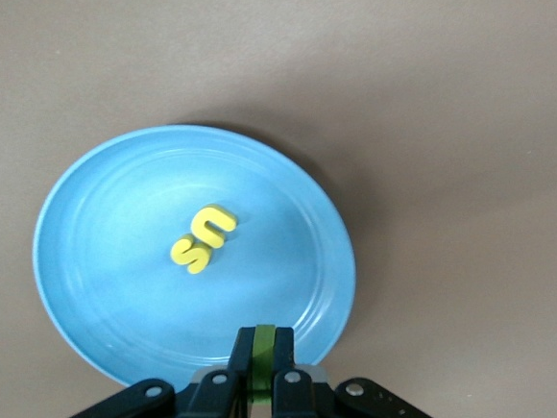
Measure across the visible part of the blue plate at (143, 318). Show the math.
Physical size: about 18.9 cm
Edge pixels: (37, 281), (343, 225)
Apparent size = sqrt((343 - 37)^2 + (281 - 225)^2) = 311 px
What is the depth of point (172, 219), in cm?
23.5
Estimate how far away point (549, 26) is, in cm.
20.3
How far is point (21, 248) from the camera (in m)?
0.247
